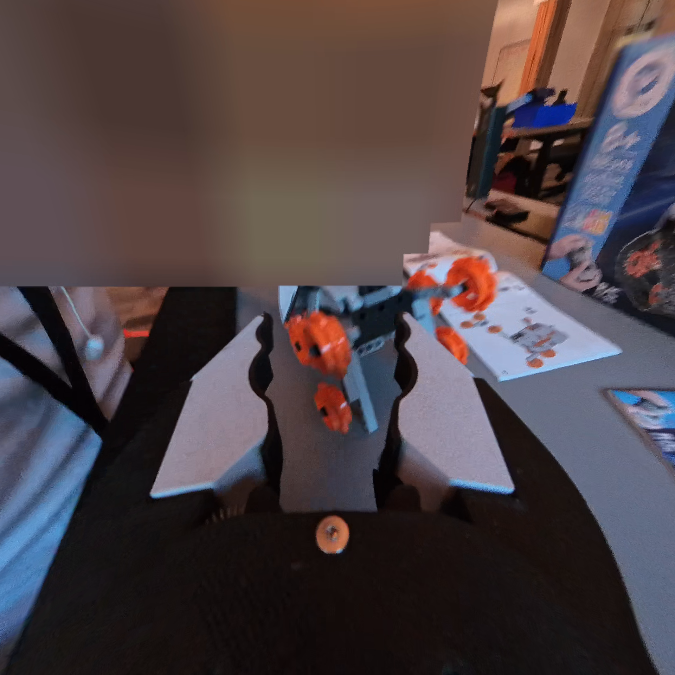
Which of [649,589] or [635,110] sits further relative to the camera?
[635,110]

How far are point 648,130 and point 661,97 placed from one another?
0.074 feet

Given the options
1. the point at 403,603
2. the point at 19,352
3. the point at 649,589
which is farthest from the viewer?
the point at 19,352

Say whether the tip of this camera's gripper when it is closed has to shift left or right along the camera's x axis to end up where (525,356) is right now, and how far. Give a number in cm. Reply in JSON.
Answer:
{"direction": "right", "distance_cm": 18.2}

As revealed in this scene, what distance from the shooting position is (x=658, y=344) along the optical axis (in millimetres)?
269

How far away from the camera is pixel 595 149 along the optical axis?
29.8cm

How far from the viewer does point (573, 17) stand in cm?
410.2

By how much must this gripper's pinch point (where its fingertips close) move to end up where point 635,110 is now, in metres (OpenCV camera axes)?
(0.275, -0.195, 0.106)

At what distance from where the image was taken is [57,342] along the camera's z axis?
198mm

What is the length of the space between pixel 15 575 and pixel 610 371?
1.502 feet

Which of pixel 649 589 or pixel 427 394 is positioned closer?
pixel 427 394

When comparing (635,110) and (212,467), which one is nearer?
(212,467)

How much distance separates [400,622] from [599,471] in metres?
0.224

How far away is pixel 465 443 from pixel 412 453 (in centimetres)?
1.4

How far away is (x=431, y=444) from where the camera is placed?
70 mm

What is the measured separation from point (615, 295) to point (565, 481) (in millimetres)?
366

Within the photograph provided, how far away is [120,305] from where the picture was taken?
1974 millimetres

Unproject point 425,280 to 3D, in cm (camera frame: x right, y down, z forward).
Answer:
(6.7, -4.4, 21.6)

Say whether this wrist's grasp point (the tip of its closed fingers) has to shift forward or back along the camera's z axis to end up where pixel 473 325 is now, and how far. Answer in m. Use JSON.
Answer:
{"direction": "forward", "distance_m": 0.163}

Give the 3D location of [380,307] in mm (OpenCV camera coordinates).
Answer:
(31, -22, 204)

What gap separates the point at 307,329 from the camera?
157 mm

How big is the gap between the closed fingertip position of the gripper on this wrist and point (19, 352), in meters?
0.191

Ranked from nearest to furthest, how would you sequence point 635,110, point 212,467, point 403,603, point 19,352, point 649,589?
point 403,603 → point 212,467 → point 649,589 → point 19,352 → point 635,110

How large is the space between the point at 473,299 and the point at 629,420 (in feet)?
0.507

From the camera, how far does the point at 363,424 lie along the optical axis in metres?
0.231

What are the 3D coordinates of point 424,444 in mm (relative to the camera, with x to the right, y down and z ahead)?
(22, 26, 70)

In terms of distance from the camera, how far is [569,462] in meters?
0.193
